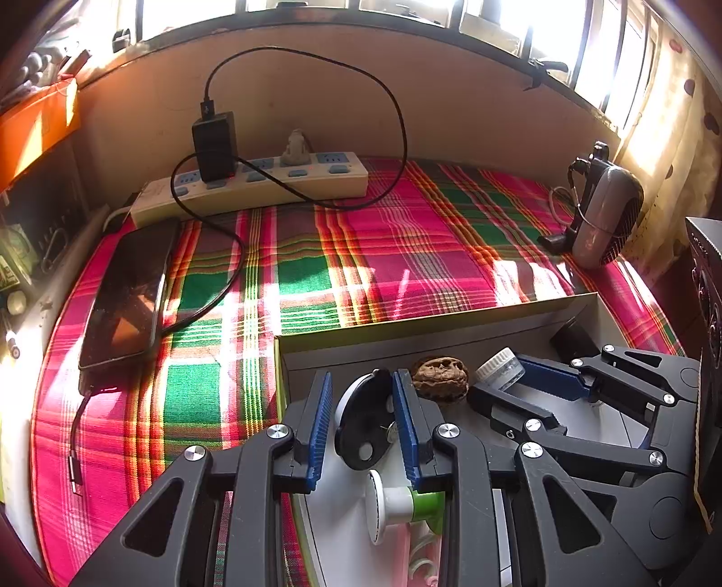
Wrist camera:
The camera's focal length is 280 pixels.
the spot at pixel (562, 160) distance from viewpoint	392 millimetres
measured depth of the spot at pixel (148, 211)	207 millimetres
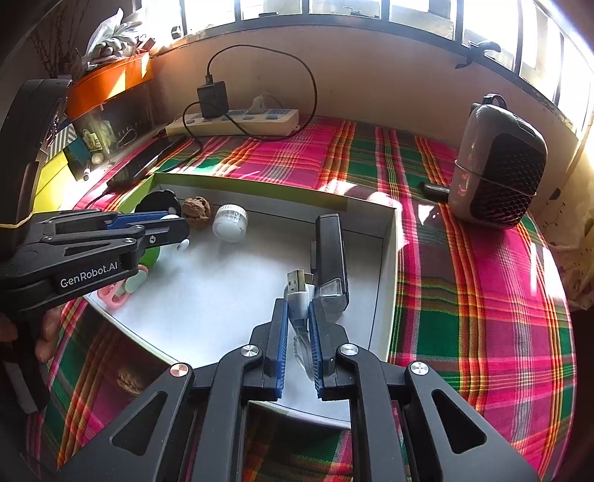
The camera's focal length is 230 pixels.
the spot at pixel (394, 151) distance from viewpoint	301 millimetres
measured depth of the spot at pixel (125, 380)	108 millimetres
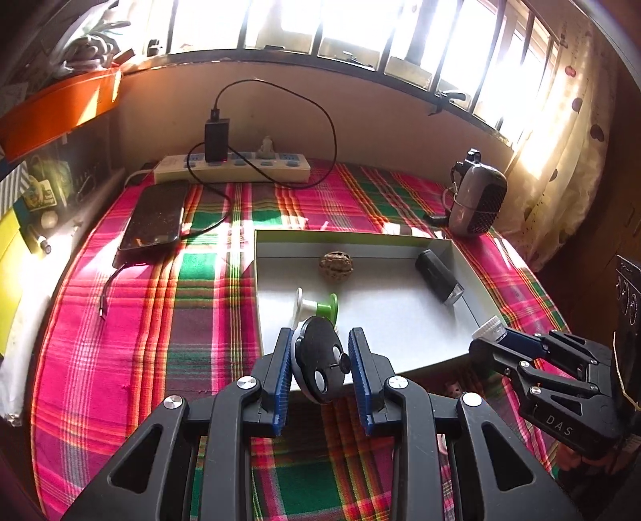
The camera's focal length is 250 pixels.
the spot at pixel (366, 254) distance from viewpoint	273 millimetres
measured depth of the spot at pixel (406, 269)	279 millimetres
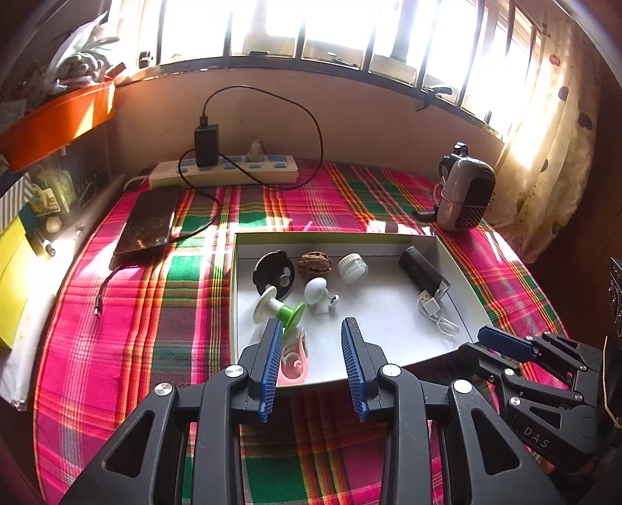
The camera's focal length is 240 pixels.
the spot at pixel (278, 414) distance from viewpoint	147 millimetres
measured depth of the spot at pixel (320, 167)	462 millimetres
